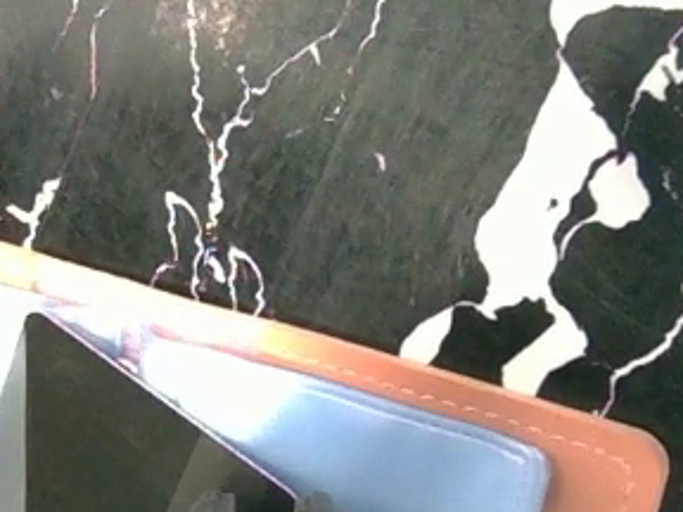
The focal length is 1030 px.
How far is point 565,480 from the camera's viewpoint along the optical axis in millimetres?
135

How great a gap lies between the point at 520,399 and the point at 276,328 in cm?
3.7

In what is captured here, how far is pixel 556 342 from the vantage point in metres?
0.134

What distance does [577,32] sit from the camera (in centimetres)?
12.7

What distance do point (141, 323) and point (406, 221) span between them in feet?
0.153

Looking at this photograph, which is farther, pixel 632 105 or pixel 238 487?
pixel 238 487

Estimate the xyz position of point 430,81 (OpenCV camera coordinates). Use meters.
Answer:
(0.011, -0.022, 0.136)

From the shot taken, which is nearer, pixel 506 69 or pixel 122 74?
pixel 506 69

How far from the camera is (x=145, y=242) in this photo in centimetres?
15.9

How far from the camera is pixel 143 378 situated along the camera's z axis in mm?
158

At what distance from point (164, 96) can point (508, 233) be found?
55 millimetres

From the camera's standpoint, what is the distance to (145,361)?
158 mm

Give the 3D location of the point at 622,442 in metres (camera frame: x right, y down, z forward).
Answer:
(0.036, 0.024, 0.132)

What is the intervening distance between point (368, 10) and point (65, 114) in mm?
53

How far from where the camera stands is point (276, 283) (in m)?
0.151

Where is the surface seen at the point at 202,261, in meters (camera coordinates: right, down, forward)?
(-0.021, 0.001, 0.155)

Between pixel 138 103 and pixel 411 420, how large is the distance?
6.2 centimetres

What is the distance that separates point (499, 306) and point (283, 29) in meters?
0.047

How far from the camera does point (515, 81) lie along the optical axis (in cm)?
13.1

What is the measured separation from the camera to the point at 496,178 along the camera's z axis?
0.134 metres
